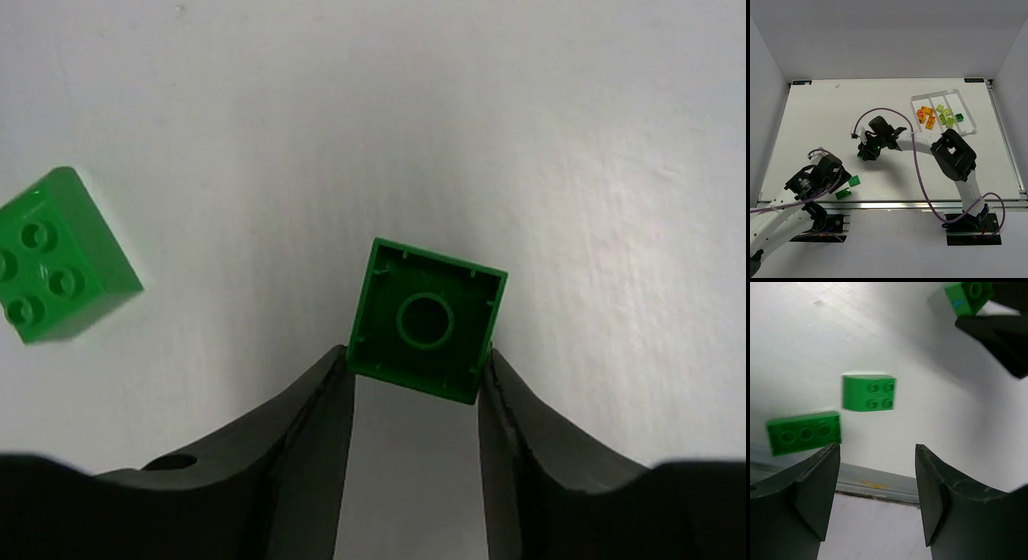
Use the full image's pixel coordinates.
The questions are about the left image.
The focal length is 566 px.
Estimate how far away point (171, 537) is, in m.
0.050
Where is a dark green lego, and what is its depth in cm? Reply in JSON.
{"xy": [427, 322], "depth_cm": 13.2}
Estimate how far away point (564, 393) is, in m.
0.167
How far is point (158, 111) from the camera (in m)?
0.179
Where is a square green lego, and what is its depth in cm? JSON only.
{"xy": [49, 273], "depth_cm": 16.1}
